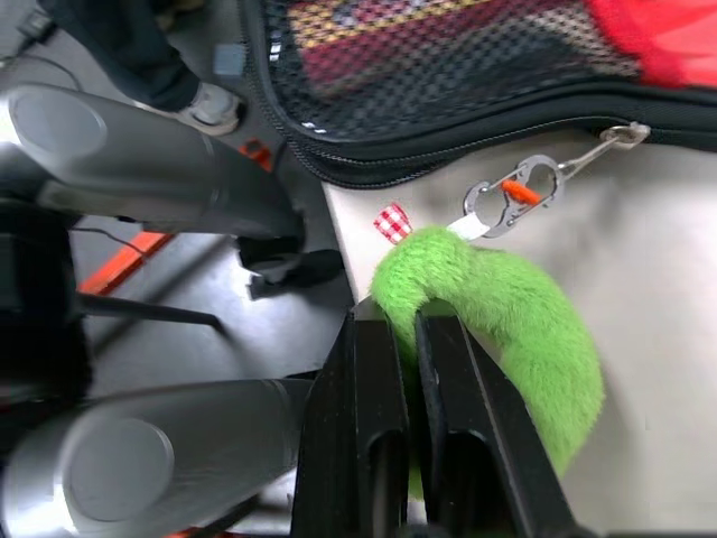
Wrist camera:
Q: Could you estimate how far the small metal clip seen at (511, 194) is from the camera?
A: approximately 0.135m
Q: Depth reading at the surface at (612, 212)?
A: approximately 0.147m
Q: please estimate depth for the surface at (582, 221)
A: approximately 0.147m
Q: distance camera the surface at (453, 398)
A: approximately 0.066m
